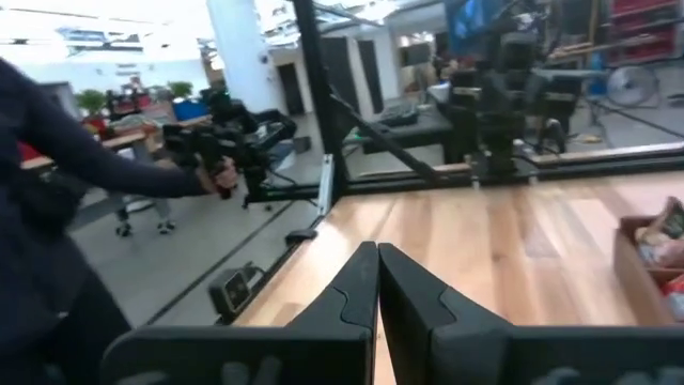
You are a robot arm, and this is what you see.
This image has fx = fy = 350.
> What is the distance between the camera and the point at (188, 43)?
About 458.1 centimetres.
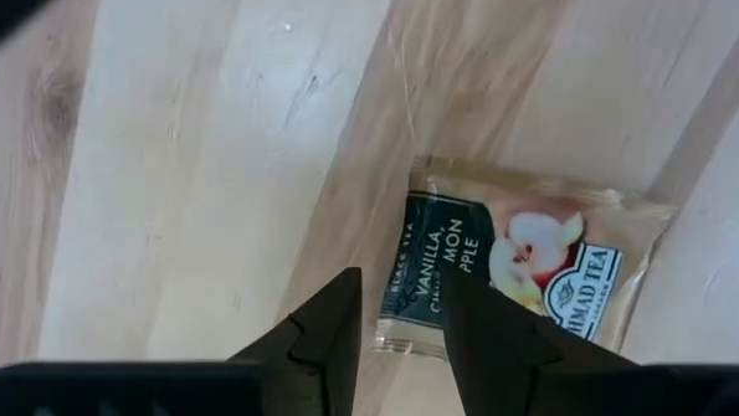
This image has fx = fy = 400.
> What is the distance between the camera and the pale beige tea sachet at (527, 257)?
About 12.3 centimetres.
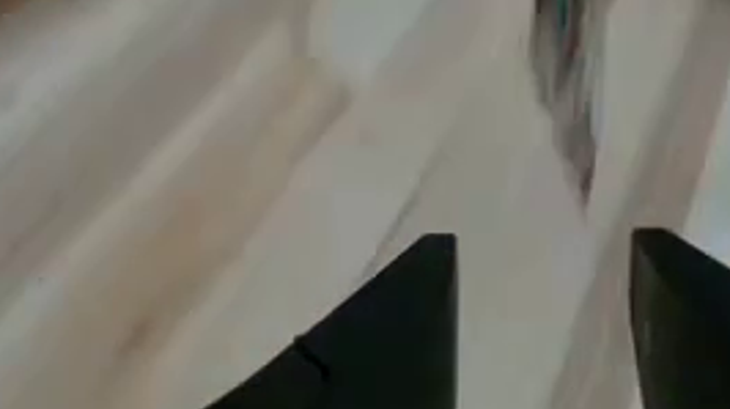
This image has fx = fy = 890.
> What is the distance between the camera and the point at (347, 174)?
About 36.7 centimetres.
